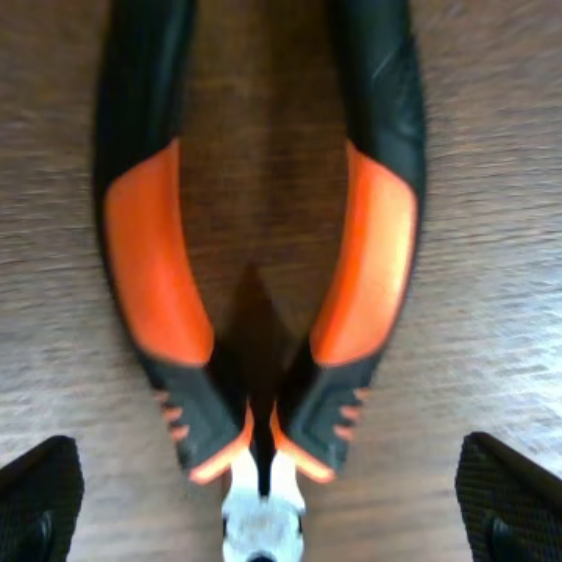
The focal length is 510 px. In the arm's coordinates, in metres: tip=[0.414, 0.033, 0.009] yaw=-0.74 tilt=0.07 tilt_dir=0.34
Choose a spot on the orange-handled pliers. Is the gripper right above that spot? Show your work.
Orange-handled pliers: at (183, 358)
Where the gripper would land: (266, 434)
Gap right in the image: about -0.015 m
Gap up in the image: about 0.020 m
Image right, in the arm's axes = (cos(yaw), sin(yaw)) = (cos(-0.74), sin(-0.74)) = (0.738, -0.674)
Image up, in the arm's axes = (-sin(yaw), cos(yaw)) = (0.674, 0.738)
Move = gap right * image right + gap up * image up = -0.015 * (0.738, -0.674) + 0.020 * (0.674, 0.738) = (0.002, 0.025) m
New position = tip + move = (0.414, 0.033) + (0.002, 0.025) = (0.416, 0.058) m
Length of the move = sqrt(0.002^2 + 0.025^2) = 0.025 m
Lined up (within 0.02 m)? 0.025 >= 0.02, so no
